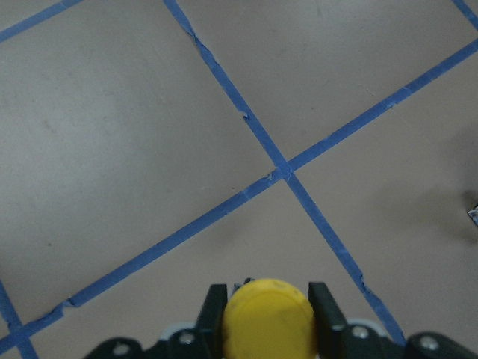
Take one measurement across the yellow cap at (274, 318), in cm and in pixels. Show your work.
Physical size: about 3.5 cm
Edges: (223, 318), (314, 318)
Size in pixels = 314 - 223 = 91 px
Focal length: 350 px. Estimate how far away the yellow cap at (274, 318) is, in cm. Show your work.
Depth = focal length * physical size / size in pixels = 350 * 3.5 / 91 = 13.5 cm
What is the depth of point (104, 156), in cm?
29.1
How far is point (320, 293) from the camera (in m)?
0.144
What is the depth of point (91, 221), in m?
0.279
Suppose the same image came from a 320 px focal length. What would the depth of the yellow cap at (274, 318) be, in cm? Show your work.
Depth = focal length * physical size / size in pixels = 320 * 3.5 / 91 = 12.3 cm
